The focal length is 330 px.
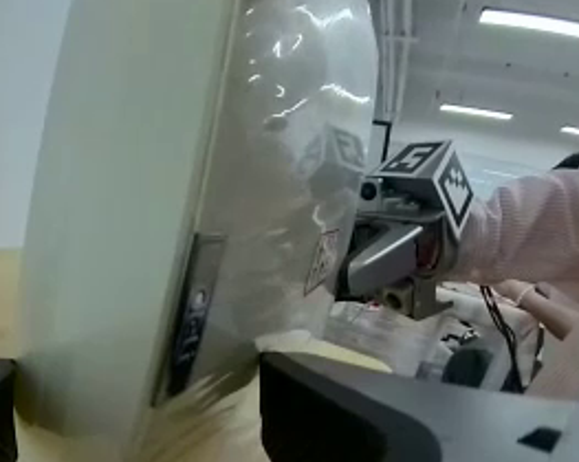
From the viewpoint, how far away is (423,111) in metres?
5.233

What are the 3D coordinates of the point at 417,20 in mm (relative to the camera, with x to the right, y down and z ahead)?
(1741, -2462, 3873)

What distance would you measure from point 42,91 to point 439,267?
0.618 metres

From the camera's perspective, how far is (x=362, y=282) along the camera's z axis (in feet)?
0.827

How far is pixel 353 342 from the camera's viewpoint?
2.657 metres

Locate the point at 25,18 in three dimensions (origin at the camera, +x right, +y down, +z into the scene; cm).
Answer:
(-39.5, -35.3, 35.2)

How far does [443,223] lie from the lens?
291 millimetres

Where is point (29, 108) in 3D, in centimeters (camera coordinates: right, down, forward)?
(-42.0, -20.9, 41.4)

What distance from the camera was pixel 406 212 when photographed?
0.310 meters

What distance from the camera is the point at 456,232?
0.300 m

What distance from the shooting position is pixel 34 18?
367 millimetres

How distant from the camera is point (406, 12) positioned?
104.34 inches

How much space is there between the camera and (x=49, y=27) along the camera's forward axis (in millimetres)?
400
